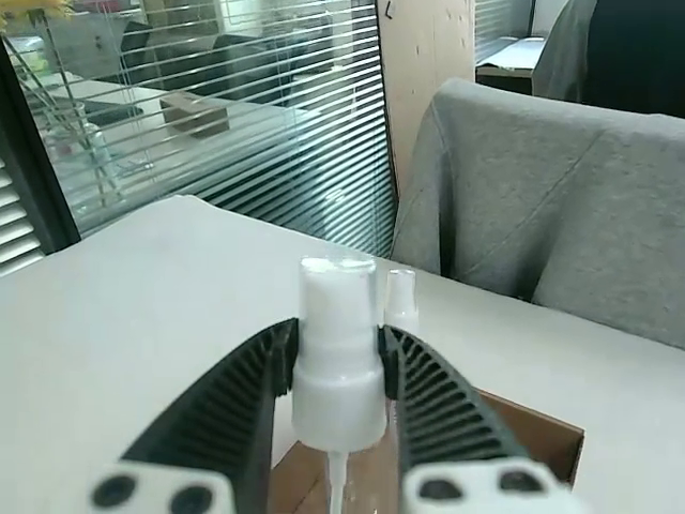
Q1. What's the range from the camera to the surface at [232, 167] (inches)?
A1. approximately 37.2 in

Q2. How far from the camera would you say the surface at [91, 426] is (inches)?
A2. approximately 15.6 in

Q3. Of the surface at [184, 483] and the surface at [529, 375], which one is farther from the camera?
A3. the surface at [529, 375]

